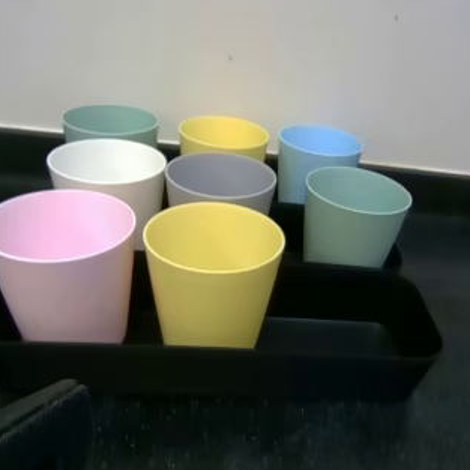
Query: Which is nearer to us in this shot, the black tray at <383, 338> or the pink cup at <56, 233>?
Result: That's the pink cup.
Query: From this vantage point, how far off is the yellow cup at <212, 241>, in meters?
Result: It's about 0.309 meters away.
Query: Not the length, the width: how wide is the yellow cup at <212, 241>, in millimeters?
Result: I'd estimate 66 millimeters.
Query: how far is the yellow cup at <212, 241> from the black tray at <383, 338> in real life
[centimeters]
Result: 14.5 centimeters
